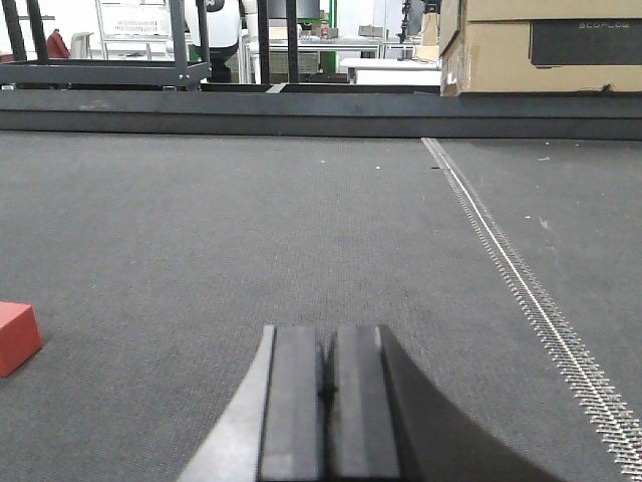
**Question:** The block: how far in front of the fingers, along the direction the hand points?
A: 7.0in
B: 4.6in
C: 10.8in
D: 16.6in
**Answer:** A

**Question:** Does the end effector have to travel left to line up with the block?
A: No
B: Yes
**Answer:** B

